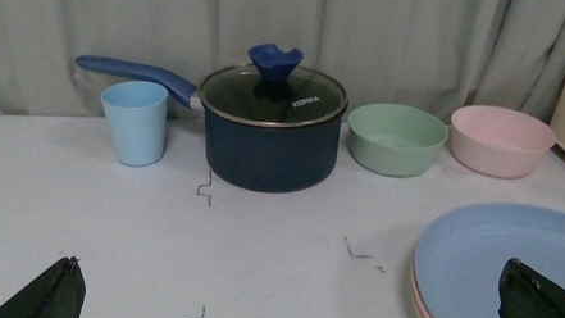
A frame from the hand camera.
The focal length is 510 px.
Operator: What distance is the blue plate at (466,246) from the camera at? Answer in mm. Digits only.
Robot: 472
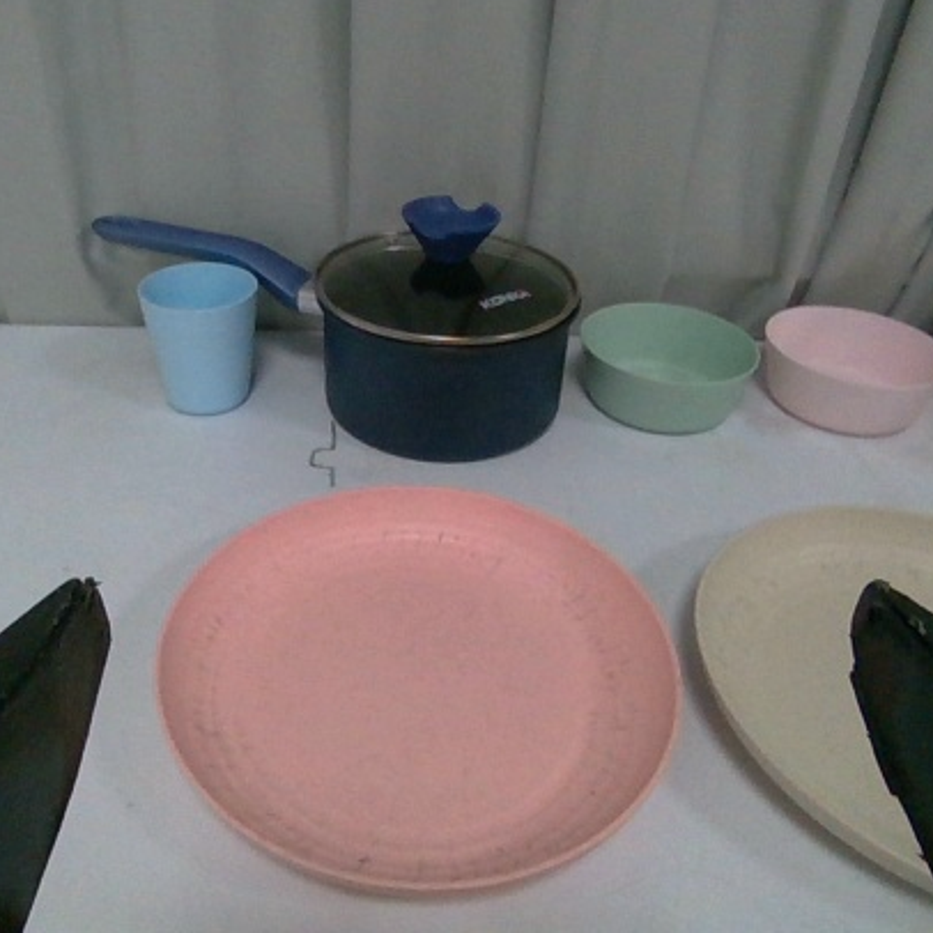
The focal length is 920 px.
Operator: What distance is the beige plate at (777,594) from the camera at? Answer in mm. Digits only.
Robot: 463
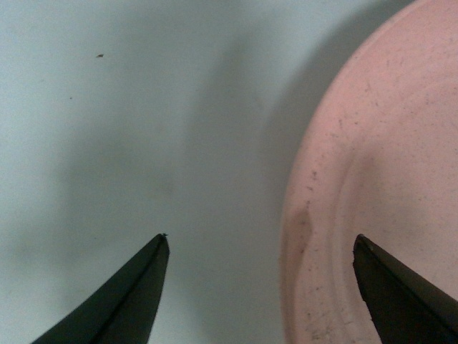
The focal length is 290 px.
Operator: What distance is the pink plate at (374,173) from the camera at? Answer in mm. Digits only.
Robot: 117
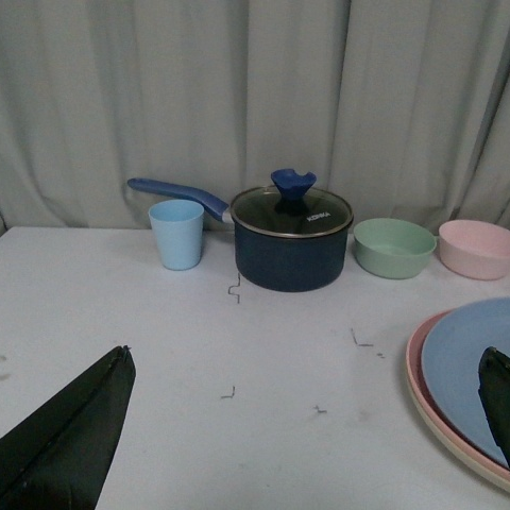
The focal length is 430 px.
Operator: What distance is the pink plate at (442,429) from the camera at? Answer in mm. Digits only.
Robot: 354
